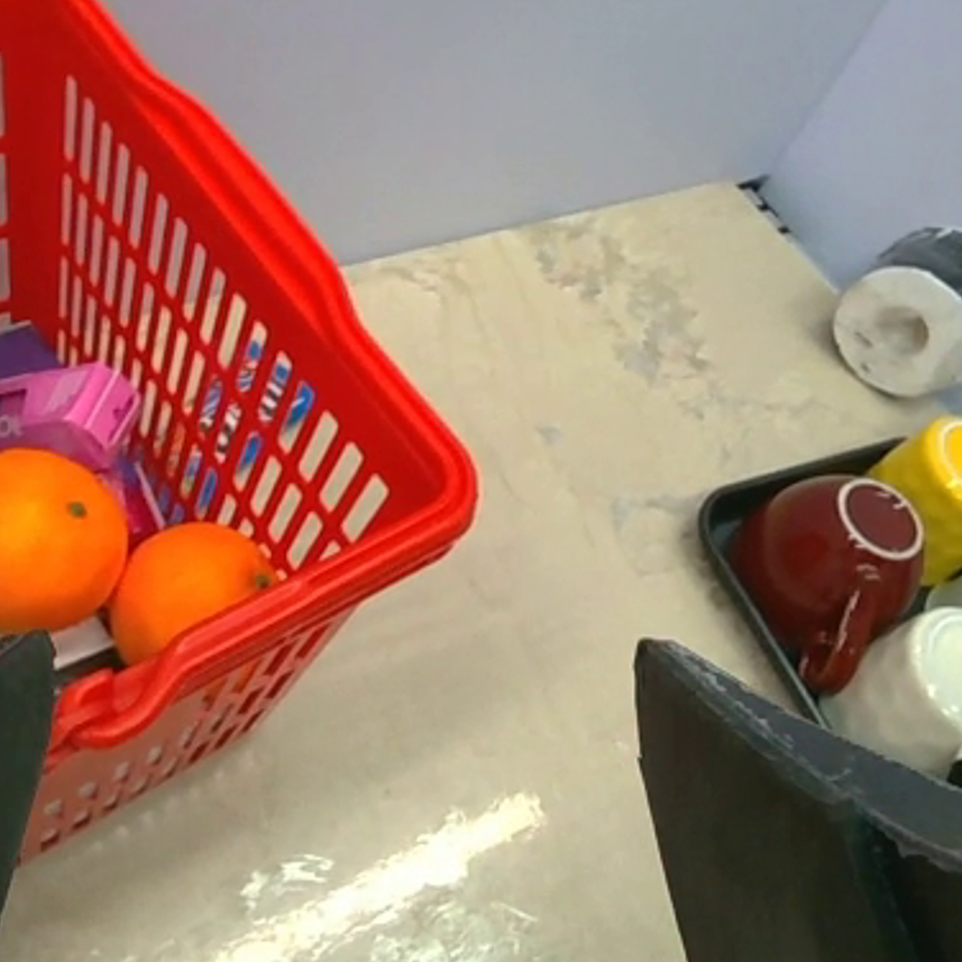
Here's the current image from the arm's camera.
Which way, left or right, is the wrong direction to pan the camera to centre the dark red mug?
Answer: left
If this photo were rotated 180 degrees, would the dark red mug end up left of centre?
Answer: yes
